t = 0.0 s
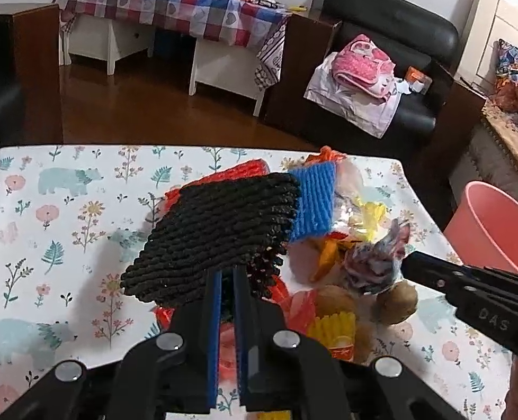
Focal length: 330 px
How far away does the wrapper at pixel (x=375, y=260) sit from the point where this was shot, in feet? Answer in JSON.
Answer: {"answer_ft": 0.8}
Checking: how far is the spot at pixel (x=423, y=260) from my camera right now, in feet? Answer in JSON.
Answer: {"answer_ft": 0.7}
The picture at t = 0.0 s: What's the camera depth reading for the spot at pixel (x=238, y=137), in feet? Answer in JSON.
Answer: {"answer_ft": 4.6}
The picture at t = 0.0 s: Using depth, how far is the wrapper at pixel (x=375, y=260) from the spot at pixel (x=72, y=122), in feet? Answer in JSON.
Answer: {"answer_ft": 4.5}
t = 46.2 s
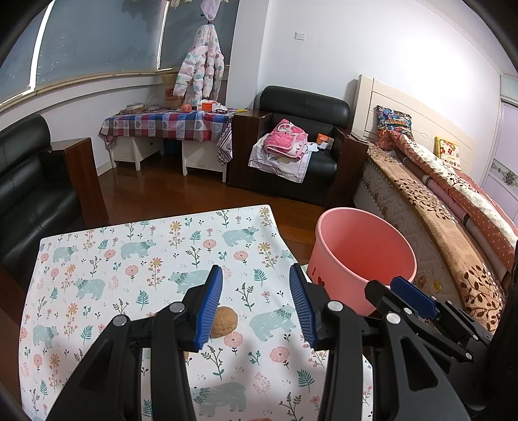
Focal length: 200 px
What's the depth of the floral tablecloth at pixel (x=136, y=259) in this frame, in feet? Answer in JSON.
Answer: {"answer_ft": 0.9}
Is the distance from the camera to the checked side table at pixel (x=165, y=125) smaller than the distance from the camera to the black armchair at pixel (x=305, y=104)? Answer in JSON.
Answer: {"answer": true}
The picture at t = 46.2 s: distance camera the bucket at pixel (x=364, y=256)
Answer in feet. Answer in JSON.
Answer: {"answer_ft": 1.5}
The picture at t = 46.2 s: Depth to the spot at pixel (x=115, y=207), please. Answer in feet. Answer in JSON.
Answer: {"answer_ft": 3.8}
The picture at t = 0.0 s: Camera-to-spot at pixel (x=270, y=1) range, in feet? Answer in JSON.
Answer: {"answer_ft": 4.4}
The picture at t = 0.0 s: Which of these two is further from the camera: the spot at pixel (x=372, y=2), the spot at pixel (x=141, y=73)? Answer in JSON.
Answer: {"answer": "spot at pixel (x=141, y=73)"}
